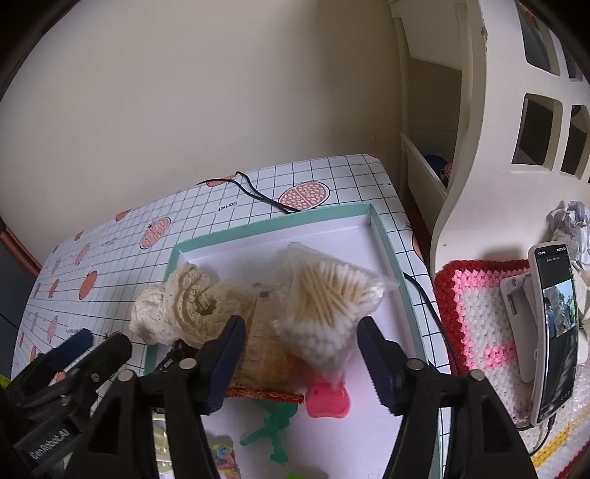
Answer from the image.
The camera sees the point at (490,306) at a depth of 160 mm.
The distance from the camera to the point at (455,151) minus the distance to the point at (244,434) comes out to 49 mm.
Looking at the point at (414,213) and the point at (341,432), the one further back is the point at (414,213).
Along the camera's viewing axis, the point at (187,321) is 145 mm out.
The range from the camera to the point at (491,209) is 136 mm.
